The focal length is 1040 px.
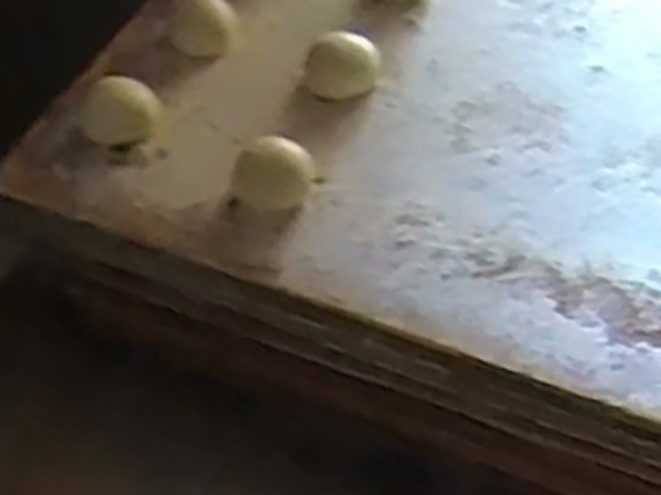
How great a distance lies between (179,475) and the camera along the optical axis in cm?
59.1

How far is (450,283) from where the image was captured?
1.777 ft

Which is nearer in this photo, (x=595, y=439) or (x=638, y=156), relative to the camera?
(x=595, y=439)

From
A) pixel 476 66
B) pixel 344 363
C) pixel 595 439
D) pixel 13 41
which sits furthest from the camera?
pixel 13 41

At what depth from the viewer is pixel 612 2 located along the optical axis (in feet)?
2.276

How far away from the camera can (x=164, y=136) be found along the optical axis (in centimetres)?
62.7

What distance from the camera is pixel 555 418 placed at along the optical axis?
51.9 centimetres

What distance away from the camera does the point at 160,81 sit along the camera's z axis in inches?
26.25

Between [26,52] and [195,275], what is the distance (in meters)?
0.806

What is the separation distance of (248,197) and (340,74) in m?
0.110

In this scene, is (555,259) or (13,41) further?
(13,41)

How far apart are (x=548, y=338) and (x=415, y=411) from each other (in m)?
0.092

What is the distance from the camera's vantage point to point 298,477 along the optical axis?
22.84 inches

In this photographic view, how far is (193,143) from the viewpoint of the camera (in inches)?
24.56

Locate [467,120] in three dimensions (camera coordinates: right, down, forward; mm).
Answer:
(82, -75, 632)

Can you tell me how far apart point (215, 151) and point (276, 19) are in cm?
12.3

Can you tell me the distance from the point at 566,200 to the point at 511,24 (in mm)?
162

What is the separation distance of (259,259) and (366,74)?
15.1cm

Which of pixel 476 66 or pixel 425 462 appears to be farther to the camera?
pixel 476 66

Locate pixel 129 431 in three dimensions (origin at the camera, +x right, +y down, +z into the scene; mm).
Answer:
(-118, 109, 612)

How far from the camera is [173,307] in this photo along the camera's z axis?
2.004ft

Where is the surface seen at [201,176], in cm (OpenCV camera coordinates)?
(-7.3, -3.9, 61.1)

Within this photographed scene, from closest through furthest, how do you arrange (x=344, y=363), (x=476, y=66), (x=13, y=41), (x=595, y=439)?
1. (x=595, y=439)
2. (x=344, y=363)
3. (x=476, y=66)
4. (x=13, y=41)
